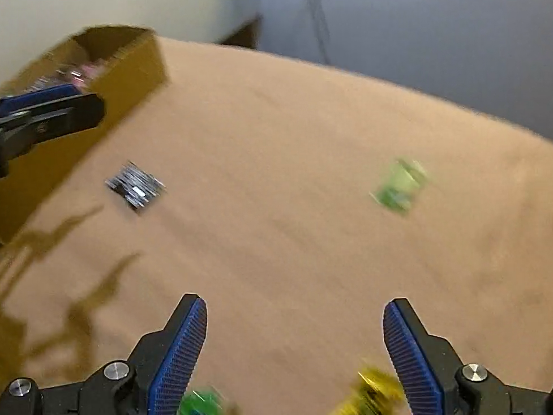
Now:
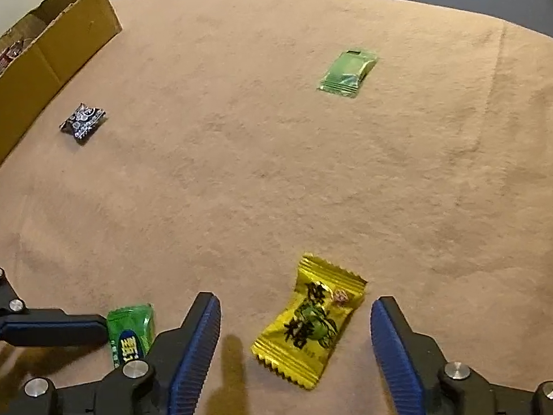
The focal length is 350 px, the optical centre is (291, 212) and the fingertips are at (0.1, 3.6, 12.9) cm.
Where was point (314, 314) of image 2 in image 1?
[369, 409]
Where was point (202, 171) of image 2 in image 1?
[269, 271]
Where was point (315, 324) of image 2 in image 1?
out of view
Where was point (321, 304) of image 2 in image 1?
[375, 402]
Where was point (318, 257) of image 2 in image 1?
[375, 367]
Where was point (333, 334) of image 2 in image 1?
out of view
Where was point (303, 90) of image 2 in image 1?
[360, 199]
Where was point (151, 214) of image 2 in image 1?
[222, 307]
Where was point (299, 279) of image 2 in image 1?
[360, 383]
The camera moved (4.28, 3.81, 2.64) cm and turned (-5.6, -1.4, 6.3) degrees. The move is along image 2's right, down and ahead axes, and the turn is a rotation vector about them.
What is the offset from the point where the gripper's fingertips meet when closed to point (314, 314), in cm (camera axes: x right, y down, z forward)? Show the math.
Match in image 1: (369, 409)
Lens distortion: too large to triangulate
Estimated depth ≈ 12.5 cm
Right of the camera ≈ 0.8 cm
Down from the camera ≈ 3.8 cm
Offset = (right, down, depth) - fingertips = (0.8, 3.8, 12.5) - (0.1, 3.6, 12.9) = (0.7, 0.2, -0.4) cm
Between the fingers? yes
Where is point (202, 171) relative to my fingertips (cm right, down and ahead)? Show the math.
Match in image 1: (269, 271)
Lens distortion: small
With the camera's turn undone = (269, 271) rotated by (5.6, 1.4, -6.3) degrees = (282, 238)
Shift in x = 282 - 202 = 80 px
Pixels from centre = 282 - 291 = -9 px
Depth = (focal length · move right - pixels from centre · move ahead) / shift = (350 · 4.28 - (-9) · 2.64) / 80 = (1498 - (-23.76)) / 80 = 1521.76 / 80 = 19.0 cm
Right of the camera ≈ -5.0 cm
Down from the camera ≈ -2.3 cm
Offset = (right, down, depth) - fingertips = (-5.0, -2.3, 19.0) - (0.1, 3.6, 12.9) = (-5.1, -5.9, 6.1) cm
Between the fingers? no
